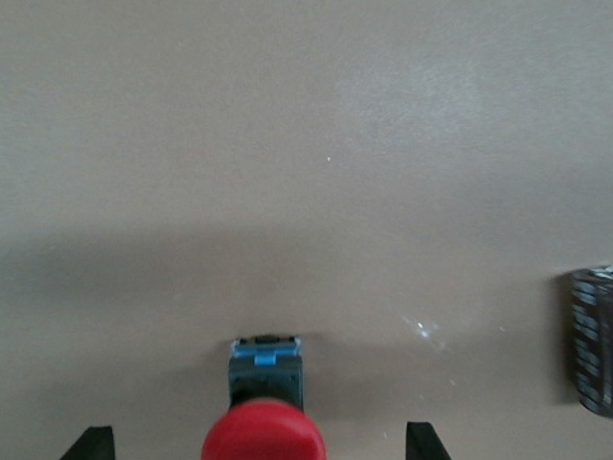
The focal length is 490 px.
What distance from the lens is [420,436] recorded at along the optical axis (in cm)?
13.6

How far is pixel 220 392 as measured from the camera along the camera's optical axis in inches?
8.68

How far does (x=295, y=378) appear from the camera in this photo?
181mm

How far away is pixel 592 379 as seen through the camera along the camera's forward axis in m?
0.214

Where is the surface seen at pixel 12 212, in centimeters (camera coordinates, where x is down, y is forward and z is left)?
(-0.7, 20.7, 12.6)

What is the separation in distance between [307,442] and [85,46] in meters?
0.176

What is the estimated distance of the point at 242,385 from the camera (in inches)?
6.94

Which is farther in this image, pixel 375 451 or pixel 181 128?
pixel 375 451

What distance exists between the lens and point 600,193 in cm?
22.2

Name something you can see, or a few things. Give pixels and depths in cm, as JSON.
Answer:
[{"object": "red button", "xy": [262, 458], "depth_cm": 14.7}]

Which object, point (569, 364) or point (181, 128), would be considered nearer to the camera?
point (181, 128)

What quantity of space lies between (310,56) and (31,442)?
21.3 cm

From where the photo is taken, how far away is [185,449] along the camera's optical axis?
8.75 inches

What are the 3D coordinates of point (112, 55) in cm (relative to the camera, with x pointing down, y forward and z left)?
(-7.2, 20.3, 8.0)

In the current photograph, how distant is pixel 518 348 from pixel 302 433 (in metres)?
0.127

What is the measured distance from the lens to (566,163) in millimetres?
220

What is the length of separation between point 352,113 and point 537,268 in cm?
10.9
